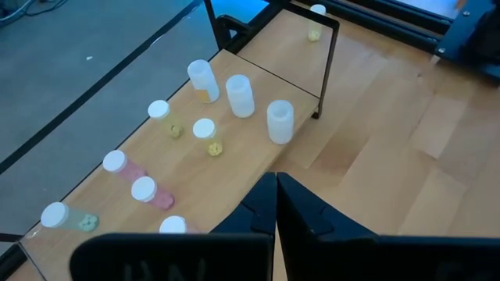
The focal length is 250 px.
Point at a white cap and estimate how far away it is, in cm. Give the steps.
Location: (56, 211)
Opposite edges: (55, 202), (55, 227)
Span in pixels = 227 - 202 = 25 px
Actual span ≈ 2.7 cm
Distance = focal length × actual span / span in pixels = 250 × 2.7 / 25 = 27.0 cm
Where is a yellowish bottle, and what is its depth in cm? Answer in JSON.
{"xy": [160, 112], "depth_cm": 31.9}
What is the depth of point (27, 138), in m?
1.534
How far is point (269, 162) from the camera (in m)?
0.338
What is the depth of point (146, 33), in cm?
186.2
